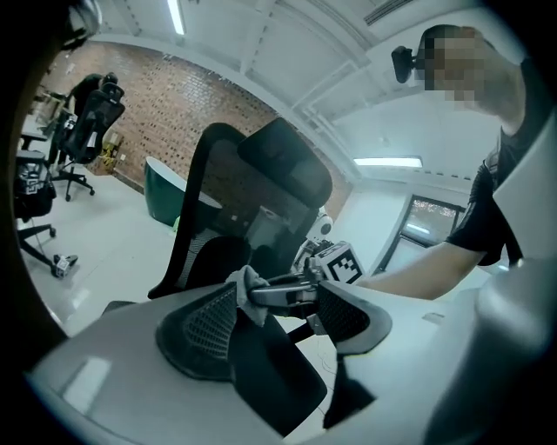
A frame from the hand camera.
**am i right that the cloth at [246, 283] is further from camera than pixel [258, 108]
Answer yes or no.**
No

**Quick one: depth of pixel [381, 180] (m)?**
2.514 metres

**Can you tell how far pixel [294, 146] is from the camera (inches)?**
14.4 inches

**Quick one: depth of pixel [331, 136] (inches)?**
82.1 inches

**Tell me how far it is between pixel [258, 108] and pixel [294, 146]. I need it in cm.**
233.3 centimetres

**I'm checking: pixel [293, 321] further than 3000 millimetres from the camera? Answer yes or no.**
No

